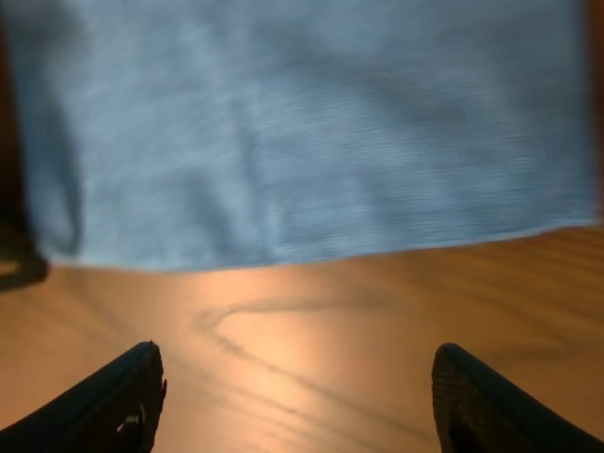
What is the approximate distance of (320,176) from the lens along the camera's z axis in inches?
8.19

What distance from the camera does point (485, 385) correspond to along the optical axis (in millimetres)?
72

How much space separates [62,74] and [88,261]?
0.11 meters

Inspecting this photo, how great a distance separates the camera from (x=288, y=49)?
0.665 feet

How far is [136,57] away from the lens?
0.22 m

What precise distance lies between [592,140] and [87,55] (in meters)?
0.26

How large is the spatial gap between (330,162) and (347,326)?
0.09m

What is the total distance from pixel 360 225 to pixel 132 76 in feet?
0.49

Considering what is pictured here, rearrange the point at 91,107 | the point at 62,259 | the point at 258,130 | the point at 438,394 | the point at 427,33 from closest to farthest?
the point at 438,394
the point at 427,33
the point at 258,130
the point at 91,107
the point at 62,259

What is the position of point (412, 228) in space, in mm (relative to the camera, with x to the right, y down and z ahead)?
(54, 1, 201)

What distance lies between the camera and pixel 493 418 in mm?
67

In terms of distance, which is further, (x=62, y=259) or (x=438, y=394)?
(x=62, y=259)

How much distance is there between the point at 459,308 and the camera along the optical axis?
0.661ft

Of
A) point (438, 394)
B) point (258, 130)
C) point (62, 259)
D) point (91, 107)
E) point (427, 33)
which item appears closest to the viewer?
point (438, 394)

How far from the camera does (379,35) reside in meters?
0.19

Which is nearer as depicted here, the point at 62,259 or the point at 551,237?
the point at 551,237

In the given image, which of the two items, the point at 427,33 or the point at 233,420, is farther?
the point at 233,420

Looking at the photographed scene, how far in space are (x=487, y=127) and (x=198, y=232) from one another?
15.7cm

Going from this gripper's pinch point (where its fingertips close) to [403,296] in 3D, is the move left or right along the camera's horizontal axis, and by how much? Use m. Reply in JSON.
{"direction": "right", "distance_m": 0.053}

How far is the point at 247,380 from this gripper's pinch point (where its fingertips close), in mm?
155

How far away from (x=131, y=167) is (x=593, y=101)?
0.760ft

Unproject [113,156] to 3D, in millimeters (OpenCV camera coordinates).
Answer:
(-110, -41, 236)

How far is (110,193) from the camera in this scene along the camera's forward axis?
0.24 m

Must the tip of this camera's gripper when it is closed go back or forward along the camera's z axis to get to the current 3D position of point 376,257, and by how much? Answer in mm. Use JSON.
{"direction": "forward", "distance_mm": 113}

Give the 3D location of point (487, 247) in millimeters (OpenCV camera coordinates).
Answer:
(88, 10, 194)

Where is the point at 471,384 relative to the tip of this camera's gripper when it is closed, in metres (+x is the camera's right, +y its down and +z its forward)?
(0.033, -0.005, -0.020)

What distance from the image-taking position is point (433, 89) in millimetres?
189
